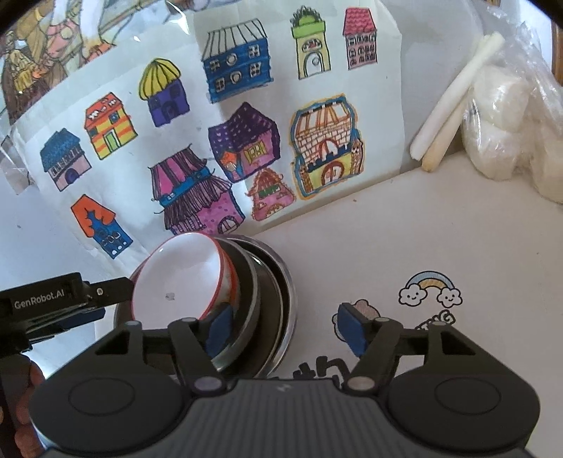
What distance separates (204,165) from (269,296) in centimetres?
12.8

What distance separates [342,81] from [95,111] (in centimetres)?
21.8

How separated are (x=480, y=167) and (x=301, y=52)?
25.9cm

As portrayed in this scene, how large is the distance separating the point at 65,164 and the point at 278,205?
219mm

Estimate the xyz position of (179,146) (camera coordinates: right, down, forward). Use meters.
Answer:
(-0.088, -0.083, 0.203)

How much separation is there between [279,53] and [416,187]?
20.8 cm

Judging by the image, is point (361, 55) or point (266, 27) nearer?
point (266, 27)

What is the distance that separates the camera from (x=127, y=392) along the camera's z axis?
0.151 feet

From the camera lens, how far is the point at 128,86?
15.1 cm

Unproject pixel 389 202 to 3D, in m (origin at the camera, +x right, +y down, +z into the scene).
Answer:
(0.117, -0.046, 0.272)

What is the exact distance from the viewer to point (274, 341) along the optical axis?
178 mm

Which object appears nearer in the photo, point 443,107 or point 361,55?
point 361,55

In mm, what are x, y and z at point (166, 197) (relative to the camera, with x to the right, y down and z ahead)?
(-109, -44, 229)

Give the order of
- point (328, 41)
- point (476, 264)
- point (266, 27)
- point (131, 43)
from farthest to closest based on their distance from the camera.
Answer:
point (476, 264) → point (328, 41) → point (266, 27) → point (131, 43)

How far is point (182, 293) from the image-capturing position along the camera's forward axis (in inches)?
6.28

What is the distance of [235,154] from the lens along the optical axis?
224 mm

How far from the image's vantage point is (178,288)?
16.1 cm

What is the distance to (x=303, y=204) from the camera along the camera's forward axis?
11.36 inches

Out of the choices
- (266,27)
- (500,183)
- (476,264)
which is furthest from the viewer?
(500,183)

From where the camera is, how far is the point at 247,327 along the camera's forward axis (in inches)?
6.74

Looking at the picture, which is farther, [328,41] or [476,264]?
[476,264]

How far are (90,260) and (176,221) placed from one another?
0.115 meters

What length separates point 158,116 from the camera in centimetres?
17.9
